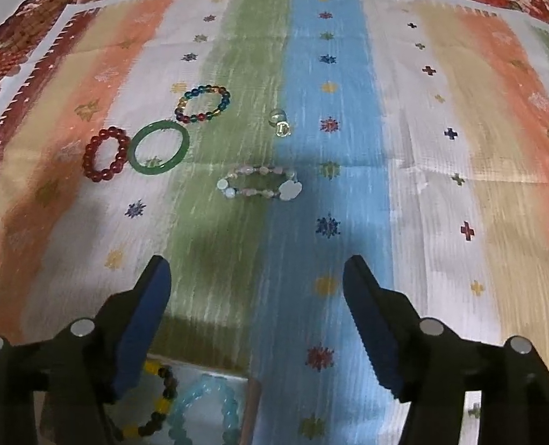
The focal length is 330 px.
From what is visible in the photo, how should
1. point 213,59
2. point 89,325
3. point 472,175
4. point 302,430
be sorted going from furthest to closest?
point 213,59 → point 472,175 → point 302,430 → point 89,325

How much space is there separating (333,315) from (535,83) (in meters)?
0.48

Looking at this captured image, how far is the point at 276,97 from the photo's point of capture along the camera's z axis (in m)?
0.37

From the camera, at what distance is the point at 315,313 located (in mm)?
262

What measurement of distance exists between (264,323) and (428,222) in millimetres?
176

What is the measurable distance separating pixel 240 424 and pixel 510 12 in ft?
2.71

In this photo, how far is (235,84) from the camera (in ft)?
1.26

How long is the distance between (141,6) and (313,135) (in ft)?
1.53

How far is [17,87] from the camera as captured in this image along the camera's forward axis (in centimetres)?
43.7

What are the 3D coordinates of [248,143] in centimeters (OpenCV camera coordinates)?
(-2.7, -8.4, 34.4)

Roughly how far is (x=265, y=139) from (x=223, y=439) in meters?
0.29

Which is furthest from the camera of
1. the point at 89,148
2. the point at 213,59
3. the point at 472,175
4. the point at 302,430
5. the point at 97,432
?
the point at 213,59

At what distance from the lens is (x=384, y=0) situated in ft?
1.52

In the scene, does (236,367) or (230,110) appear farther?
(230,110)

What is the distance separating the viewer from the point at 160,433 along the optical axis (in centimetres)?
22.1

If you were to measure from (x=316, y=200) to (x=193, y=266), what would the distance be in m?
0.13

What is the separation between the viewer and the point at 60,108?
394 mm

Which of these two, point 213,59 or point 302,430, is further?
point 213,59

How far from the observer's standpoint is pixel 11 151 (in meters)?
0.37

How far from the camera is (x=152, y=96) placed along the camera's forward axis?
1.265ft

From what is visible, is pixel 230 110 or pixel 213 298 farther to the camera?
pixel 230 110

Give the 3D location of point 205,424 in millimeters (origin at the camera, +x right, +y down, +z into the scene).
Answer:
(-52, 164, 225)

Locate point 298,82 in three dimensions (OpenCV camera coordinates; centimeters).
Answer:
(3.0, -17.0, 37.8)
